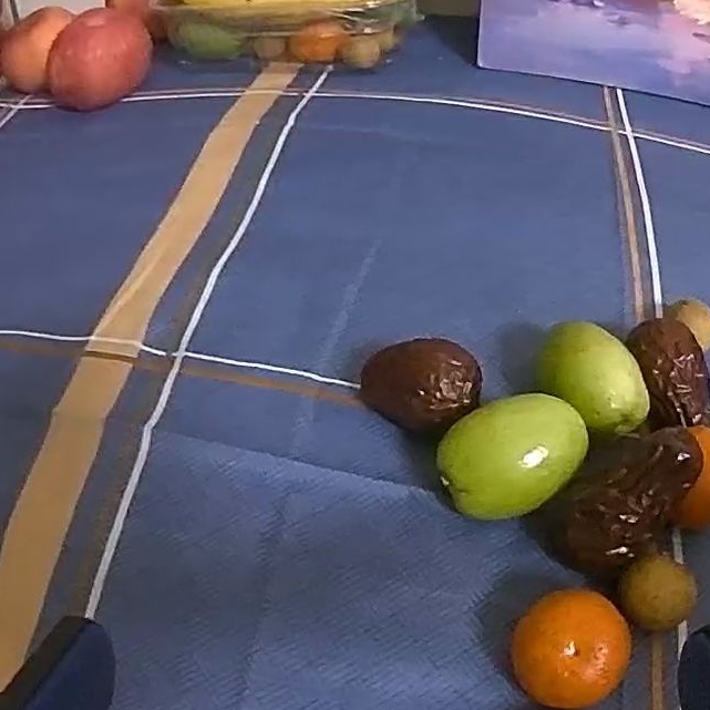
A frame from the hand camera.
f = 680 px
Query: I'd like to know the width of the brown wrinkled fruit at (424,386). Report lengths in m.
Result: About 0.043 m, judging by the image.
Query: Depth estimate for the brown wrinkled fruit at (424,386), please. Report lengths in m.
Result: About 0.232 m from the camera.
